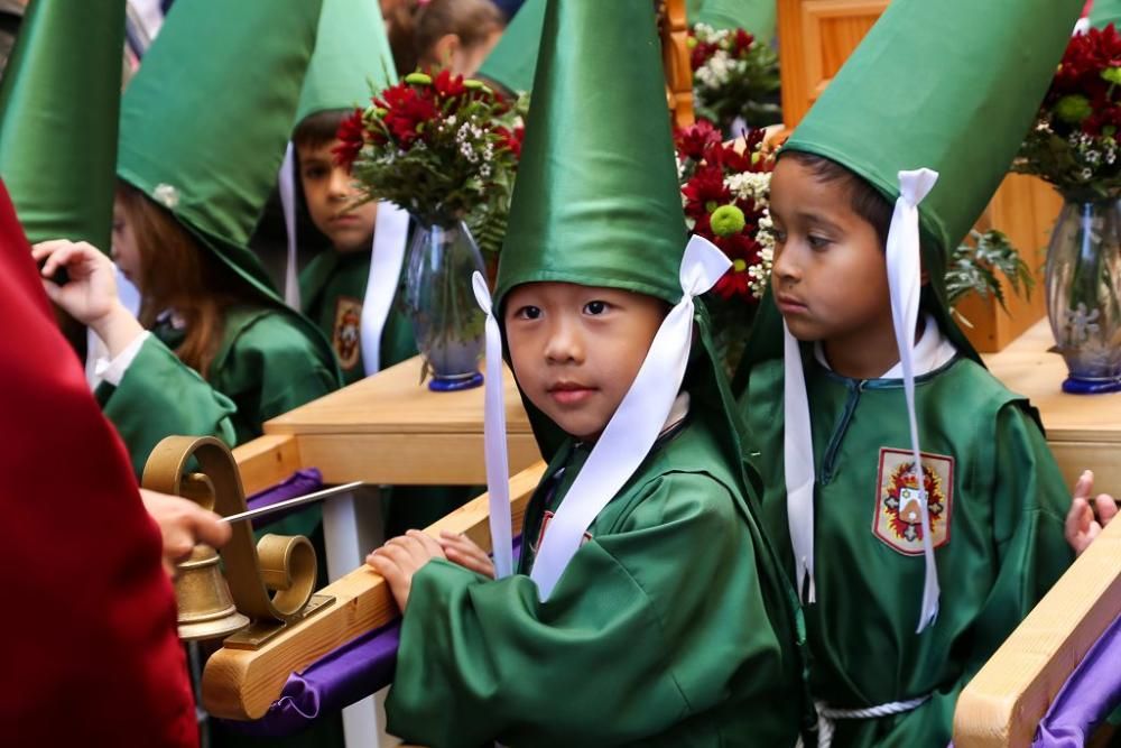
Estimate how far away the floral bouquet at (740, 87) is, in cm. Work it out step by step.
Edge pixels: (734, 28), (734, 136)
Actual span ≈ 13.2 cm
Apparent span = 136 - 28 = 108 px
Focal length ≈ 3280 px
Distance from the camera = focal length × actual span / apparent span = 3280 × 13.2 / 108 = 400.9 cm
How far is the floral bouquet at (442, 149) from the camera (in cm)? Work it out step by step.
Edge pixels: (342, 123), (511, 190)
Actual span ≈ 18.5 cm
Apparent span = √((511 - 342)² + (190 - 123)²) = 182 px
Distance from the camera = focal length × actual span / apparent span = 3280 × 18.5 / 182 = 333.4 cm
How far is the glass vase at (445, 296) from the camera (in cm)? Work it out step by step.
Edge pixels: (442, 226), (445, 392)
Actual span ≈ 17.3 cm
Apparent span = √((445 - 442)² + (392 - 226)²) = 166 px
Distance from the camera = focal length × actual span / apparent span = 3280 × 17.3 / 166 = 341.8 cm
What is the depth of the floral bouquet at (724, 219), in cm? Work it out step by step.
Edge pixels: (730, 138), (730, 370)
Actual span ≈ 21.6 cm
Apparent span = 370 - 138 = 232 px
Distance from the camera = focal length × actual span / apparent span = 3280 × 21.6 / 232 = 305.4 cm
